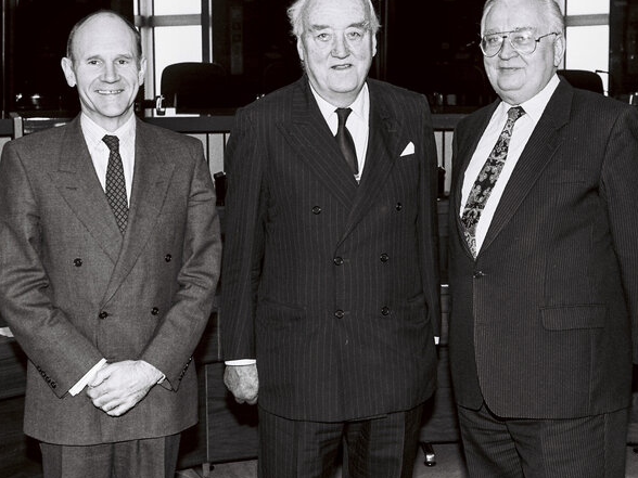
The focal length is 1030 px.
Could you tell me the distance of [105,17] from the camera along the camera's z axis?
2.05m

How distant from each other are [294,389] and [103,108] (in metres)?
0.70

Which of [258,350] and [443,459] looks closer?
[258,350]

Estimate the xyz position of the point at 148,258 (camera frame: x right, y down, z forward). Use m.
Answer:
(-0.34, 0.04, 2.07)

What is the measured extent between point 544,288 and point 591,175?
0.83 ft

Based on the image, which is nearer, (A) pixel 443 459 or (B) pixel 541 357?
(B) pixel 541 357

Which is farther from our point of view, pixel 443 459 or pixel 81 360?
pixel 443 459

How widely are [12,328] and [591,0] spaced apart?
386 inches

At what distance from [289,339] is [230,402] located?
5.14ft

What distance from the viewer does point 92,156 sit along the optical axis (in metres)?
2.11

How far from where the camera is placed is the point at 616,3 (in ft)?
34.5

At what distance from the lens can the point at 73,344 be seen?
1997mm

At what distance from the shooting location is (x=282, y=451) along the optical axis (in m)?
2.19

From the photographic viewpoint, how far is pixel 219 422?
3.66 metres

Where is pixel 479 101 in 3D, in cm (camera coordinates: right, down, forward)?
(119, -103, 765)

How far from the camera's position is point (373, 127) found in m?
2.17

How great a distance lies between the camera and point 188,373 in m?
2.17

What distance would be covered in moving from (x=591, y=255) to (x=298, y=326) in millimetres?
628

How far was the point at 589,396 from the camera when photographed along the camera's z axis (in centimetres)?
216

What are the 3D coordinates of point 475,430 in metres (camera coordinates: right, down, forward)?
(0.36, 0.44, 2.32)

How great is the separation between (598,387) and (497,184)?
48 cm
